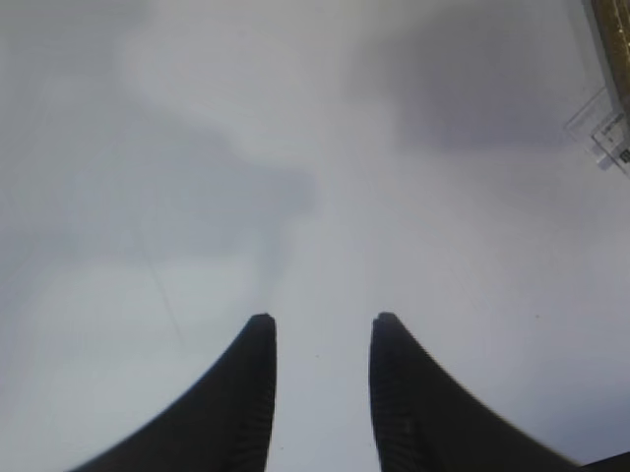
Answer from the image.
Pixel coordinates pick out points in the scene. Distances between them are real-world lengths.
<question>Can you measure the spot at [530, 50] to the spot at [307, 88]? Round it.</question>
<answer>11 centimeters</answer>
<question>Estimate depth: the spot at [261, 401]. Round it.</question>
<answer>10 centimeters</answer>
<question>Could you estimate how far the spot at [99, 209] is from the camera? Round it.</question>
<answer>24 centimeters</answer>
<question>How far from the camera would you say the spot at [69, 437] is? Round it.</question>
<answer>25 centimeters</answer>
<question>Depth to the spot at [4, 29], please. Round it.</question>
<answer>23 centimeters</answer>
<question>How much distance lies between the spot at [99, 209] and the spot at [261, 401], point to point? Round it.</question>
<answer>17 centimeters</answer>
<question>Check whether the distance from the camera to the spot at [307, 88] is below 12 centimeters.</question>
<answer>no</answer>
